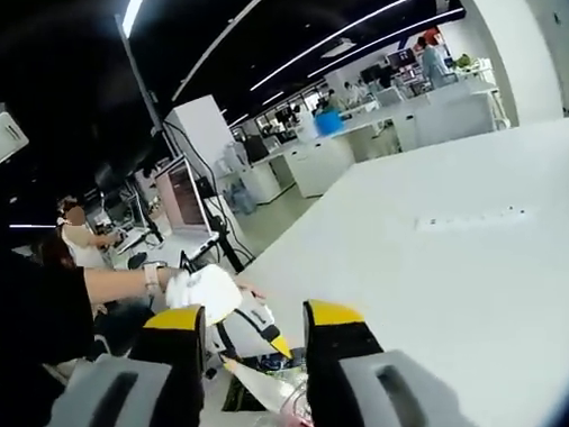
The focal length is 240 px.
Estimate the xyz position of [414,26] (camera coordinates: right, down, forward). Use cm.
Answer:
(288.8, -374.5, 320.2)

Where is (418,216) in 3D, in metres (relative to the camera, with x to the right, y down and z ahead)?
(0.326, 0.011, 0.508)

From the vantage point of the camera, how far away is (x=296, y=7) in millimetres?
2453

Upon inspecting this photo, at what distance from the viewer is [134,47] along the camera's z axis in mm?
1832

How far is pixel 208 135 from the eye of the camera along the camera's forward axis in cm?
428.5

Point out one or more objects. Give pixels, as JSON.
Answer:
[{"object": "table", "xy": [459, 267]}]

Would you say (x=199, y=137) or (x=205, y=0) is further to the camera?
(x=199, y=137)

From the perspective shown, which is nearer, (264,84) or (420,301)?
(420,301)

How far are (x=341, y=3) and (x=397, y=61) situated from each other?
154.8 centimetres

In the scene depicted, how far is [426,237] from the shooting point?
0.430 m

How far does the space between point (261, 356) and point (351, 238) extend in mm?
351

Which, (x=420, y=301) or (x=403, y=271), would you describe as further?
(x=403, y=271)

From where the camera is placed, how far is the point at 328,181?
112.95 inches

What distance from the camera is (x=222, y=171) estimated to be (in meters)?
4.288

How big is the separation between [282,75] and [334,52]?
1.392 metres

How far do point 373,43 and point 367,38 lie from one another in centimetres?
18.6

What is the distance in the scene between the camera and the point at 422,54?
2.691 m

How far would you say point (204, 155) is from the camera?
4194 millimetres
